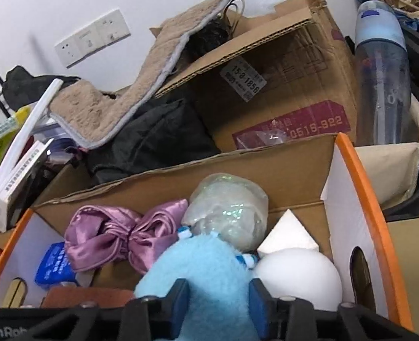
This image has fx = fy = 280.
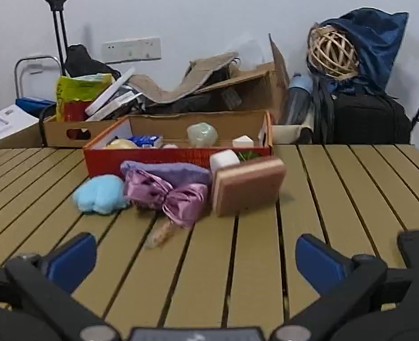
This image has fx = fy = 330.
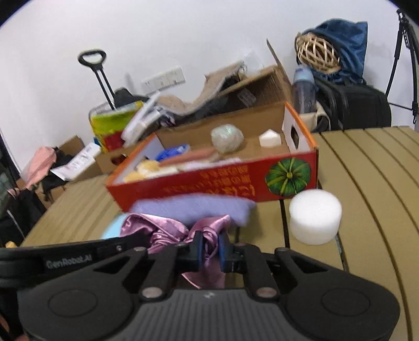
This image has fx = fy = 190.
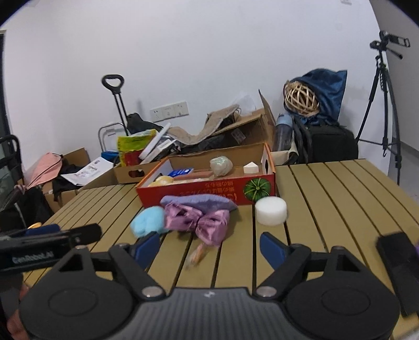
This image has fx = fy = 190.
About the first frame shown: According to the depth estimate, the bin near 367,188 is 13.4 cm from the camera.
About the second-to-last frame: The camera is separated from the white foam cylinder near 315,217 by 16.8 cm.
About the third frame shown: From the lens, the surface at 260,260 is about 8.0 cm away.
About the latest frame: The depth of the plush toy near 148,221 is 37.1 cm.
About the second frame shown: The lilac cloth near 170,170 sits 46.8 cm from the camera.
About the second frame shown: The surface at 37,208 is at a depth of 50.2 cm.
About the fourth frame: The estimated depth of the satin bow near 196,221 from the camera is 34.6 cm.
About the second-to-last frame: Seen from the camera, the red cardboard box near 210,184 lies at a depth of 24.6 cm.
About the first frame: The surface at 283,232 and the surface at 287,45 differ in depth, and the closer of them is the surface at 283,232.
